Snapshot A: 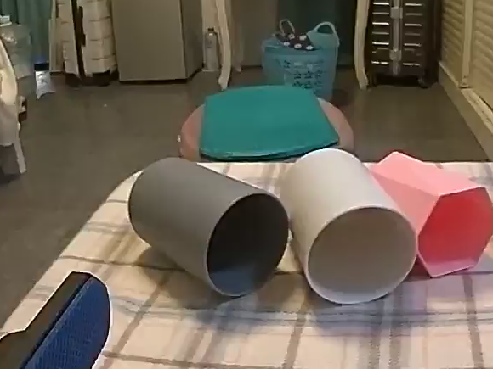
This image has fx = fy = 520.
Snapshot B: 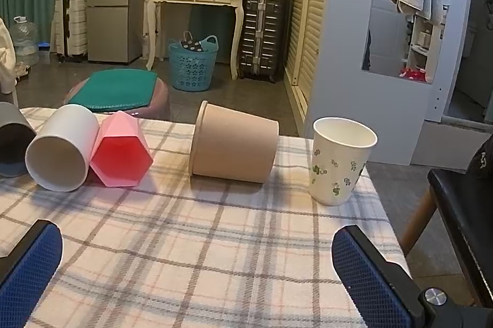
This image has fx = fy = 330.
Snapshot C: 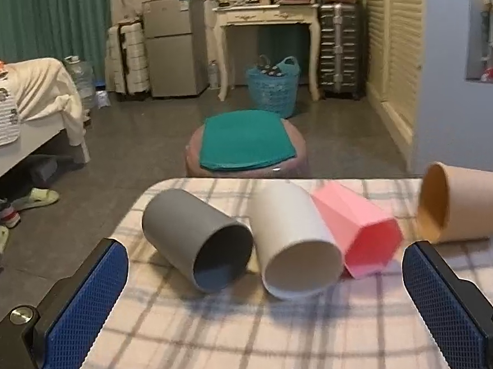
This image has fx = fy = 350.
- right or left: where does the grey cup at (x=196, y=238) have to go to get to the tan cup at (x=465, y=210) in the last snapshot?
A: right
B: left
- A
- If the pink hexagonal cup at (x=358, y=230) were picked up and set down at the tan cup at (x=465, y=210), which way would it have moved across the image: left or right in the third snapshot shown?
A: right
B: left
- A
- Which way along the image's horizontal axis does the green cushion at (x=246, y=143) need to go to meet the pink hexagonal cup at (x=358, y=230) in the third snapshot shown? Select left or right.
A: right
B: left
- A
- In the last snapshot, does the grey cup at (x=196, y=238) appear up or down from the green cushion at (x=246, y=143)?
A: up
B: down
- B
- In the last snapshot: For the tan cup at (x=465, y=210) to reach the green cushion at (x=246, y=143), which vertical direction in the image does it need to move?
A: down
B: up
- B
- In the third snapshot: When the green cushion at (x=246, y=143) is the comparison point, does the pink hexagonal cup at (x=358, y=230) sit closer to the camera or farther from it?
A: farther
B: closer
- B
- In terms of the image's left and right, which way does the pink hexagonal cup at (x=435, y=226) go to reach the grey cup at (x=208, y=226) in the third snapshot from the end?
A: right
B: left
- B
